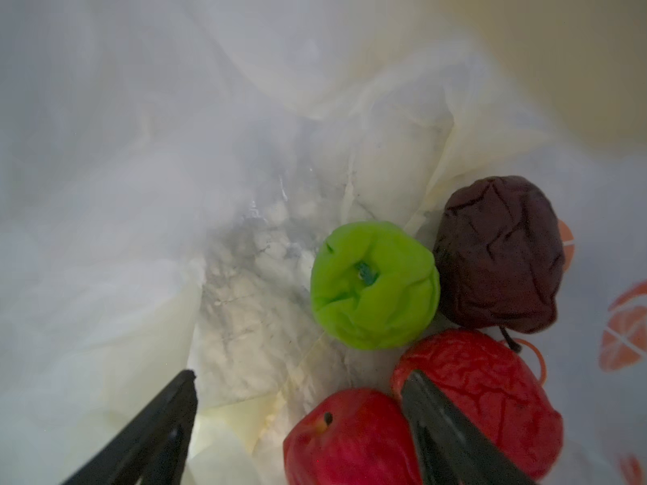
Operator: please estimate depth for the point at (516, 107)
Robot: ~21.8 centimeters
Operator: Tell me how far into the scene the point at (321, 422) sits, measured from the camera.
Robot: ~14.9 centimeters
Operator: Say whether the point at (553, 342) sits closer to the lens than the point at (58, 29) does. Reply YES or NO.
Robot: YES
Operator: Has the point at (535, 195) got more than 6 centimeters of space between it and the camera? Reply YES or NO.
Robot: YES
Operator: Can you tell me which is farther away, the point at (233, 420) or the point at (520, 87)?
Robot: The point at (520, 87)
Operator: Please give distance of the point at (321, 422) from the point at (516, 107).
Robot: ~24.8 centimeters
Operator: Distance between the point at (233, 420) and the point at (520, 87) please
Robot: ~31.3 centimeters
